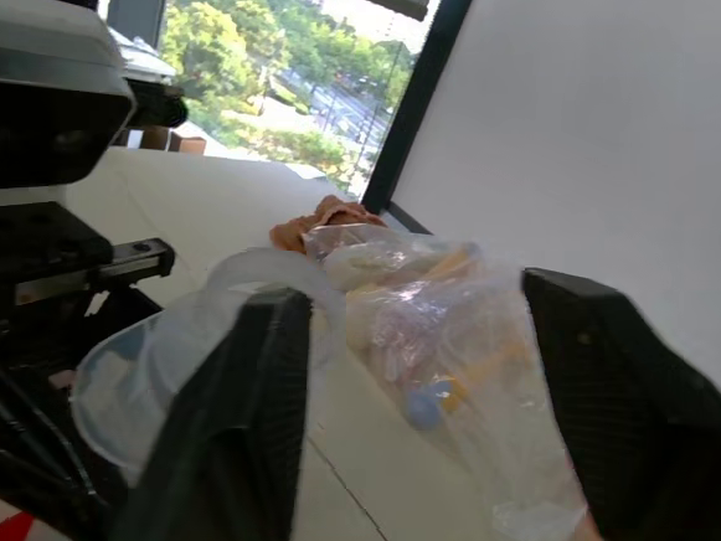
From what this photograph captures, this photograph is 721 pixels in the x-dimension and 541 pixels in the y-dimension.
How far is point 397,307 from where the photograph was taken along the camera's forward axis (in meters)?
0.485

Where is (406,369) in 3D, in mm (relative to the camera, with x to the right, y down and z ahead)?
(40, 87, 439)

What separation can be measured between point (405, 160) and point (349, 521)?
2.288 feet

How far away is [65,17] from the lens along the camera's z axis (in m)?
0.116

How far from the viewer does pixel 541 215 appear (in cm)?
72.1

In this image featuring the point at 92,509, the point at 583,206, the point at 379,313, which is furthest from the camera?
the point at 583,206

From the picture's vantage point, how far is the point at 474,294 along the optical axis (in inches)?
20.84

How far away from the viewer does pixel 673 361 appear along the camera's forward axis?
0.225ft

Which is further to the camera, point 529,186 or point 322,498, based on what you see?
point 529,186

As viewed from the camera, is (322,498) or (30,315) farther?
(322,498)

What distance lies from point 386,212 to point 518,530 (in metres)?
0.664

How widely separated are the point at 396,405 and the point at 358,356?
62 millimetres

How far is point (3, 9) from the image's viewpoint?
0.107m

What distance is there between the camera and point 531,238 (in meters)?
0.730

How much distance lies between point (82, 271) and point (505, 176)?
70.7 centimetres

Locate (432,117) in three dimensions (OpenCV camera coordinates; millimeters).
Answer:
(127, -272, 872)

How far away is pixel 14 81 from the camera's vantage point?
10.3 cm

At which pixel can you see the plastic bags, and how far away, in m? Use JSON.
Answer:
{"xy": [447, 333], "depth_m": 0.480}
